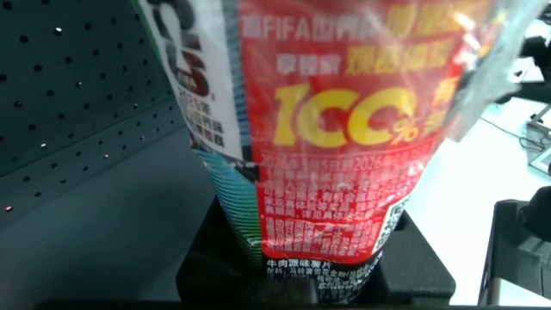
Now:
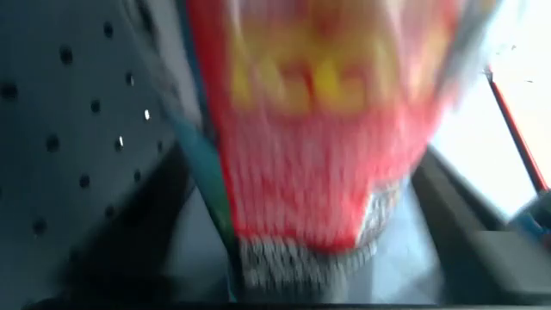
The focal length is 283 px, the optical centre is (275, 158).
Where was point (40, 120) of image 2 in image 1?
[142, 58]
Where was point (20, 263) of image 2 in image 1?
[119, 100]
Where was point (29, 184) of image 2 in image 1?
[131, 76]
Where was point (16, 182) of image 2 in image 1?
[128, 74]
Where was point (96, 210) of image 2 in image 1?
[145, 99]
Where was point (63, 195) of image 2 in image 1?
[138, 86]
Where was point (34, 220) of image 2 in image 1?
[127, 88]
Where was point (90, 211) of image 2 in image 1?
[143, 98]
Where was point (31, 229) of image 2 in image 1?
[125, 91]
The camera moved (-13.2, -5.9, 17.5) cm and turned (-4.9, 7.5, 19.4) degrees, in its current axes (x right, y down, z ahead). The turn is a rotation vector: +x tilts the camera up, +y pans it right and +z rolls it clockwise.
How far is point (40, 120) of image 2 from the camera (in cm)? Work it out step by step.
Match in image 1: (142, 58)
Lens distortion: small
With the camera's turn undone = (142, 58) rotated by (4.9, -7.5, -19.4) degrees = (55, 84)
Parallax in y = 84 - 120 = -36 px
Pixels from centre = 84 - 158 = -74 px
Depth = (focal length * move down - pixels from centre * move ahead) / parallax = (283 * (-5.9) - (-74) * 17.5) / (-36) = (-1669.7 - (-1295)) / (-36) = -374.7 / (-36) = 10.4 cm
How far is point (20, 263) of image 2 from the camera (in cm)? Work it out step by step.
Match in image 1: (119, 100)
Lens distortion: small
With the camera's turn undone = (119, 100) rotated by (4.9, -7.5, -19.4) degrees = (48, 136)
Parallax in y = 136 - 263 = -127 px
Pixels from centre = 136 - 158 = -22 px
Depth = (focal length * move down - pixels from centre * move ahead) / parallax = (283 * (-5.9) - (-22) * 17.5) / (-127) = (-1669.7 - (-385)) / (-127) = -1284.7 / (-127) = 10.1 cm
